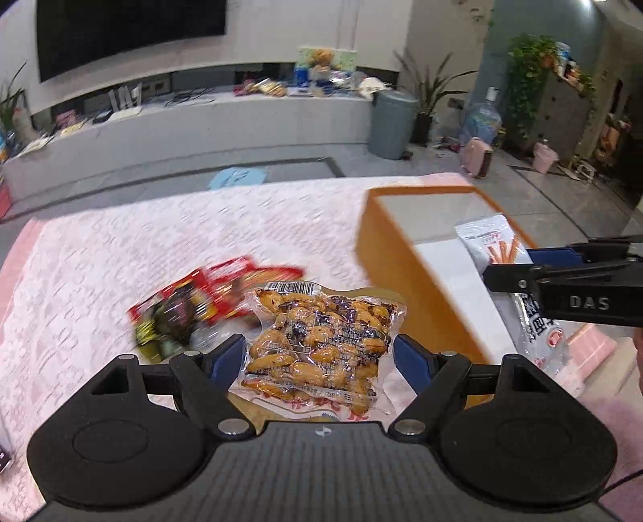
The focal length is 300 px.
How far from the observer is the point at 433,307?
0.28 m

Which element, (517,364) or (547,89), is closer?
(517,364)

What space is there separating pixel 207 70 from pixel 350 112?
90.6 cm

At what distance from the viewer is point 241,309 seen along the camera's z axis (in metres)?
0.33

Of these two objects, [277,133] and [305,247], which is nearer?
[305,247]

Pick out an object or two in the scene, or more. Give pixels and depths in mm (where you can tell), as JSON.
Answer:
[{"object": "box", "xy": [385, 281]}, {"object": "stick pack", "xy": [488, 238], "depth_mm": 191}, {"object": "clear nut pack", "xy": [322, 341]}]

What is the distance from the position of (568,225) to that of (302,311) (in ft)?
7.10

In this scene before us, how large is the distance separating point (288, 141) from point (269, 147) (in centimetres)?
11.2

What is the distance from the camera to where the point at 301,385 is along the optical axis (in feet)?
0.39

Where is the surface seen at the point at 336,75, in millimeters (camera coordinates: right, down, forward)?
(79, -1164, 1546)

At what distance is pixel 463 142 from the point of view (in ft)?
6.83

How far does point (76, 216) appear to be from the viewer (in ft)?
1.55

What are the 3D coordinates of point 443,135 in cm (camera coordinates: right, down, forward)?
(94.6, -106.1, 209.6)

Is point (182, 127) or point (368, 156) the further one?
point (368, 156)

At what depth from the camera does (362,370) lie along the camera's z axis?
0.12 meters

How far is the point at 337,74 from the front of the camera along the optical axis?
1.54 m

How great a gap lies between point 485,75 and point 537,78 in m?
0.51

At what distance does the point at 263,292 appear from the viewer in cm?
15.2
